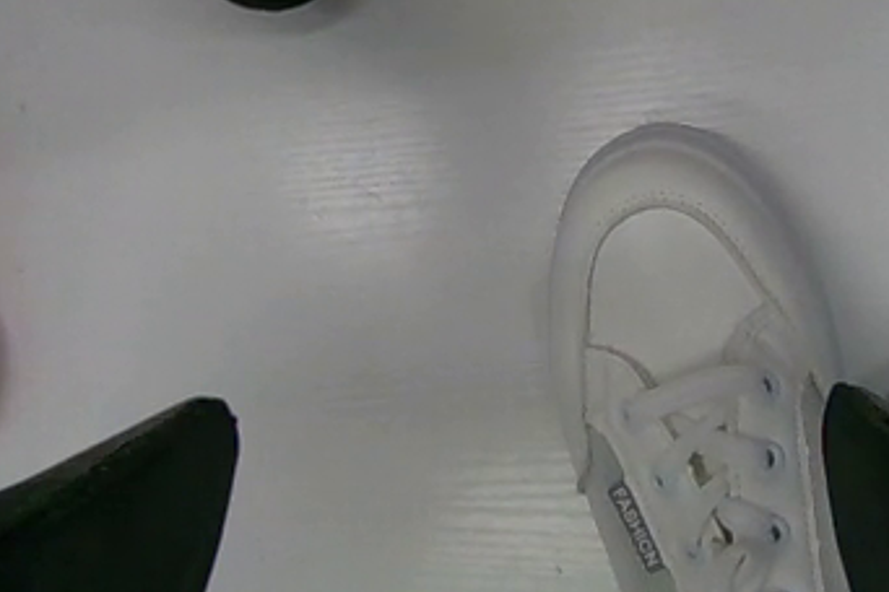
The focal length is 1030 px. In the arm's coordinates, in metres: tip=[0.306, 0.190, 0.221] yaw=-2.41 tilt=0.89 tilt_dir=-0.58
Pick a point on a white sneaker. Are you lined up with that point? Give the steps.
White sneaker: pixel (700, 434)
Where the gripper would land if lowered vertically: (701, 338)
Gap right in the image ≈ 0.001 m
Gap up in the image ≈ -0.026 m
Image right, in the arm's axes = (cos(yaw), sin(yaw)) = (cos(-2.41), sin(-2.41)) = (-0.744, -0.668)
Image up, in the arm's axes = (-sin(yaw), cos(yaw)) = (0.668, -0.744)
Move = gap right × image right + gap up × image up = 0.001 × (-0.744, -0.668) + (-0.026) × (0.668, -0.744) = (-0.018, 0.019) m
New position = tip + move = (0.306, 0.190) + (-0.018, 0.019) = (0.288, 0.209) m
Distance to move = √((-0.018)² + 0.019²) = 0.026 m
Lined up (within 0.02 m)? 0.026 ≥ 0.02, so no
